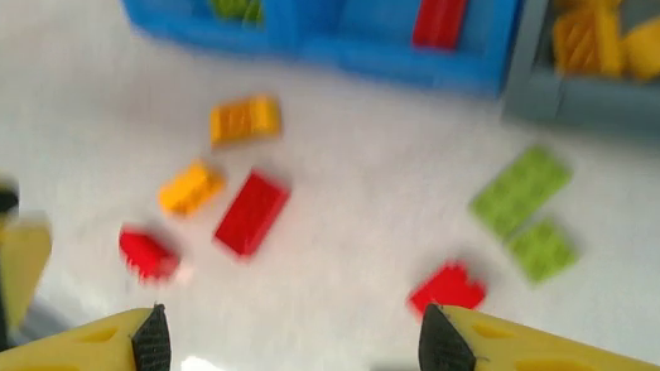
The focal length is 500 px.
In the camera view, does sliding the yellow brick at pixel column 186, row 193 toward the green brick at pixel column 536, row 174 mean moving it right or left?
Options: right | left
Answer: right
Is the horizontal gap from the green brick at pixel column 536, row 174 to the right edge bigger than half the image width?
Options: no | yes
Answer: no
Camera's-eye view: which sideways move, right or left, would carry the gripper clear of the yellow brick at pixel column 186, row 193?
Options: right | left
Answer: right
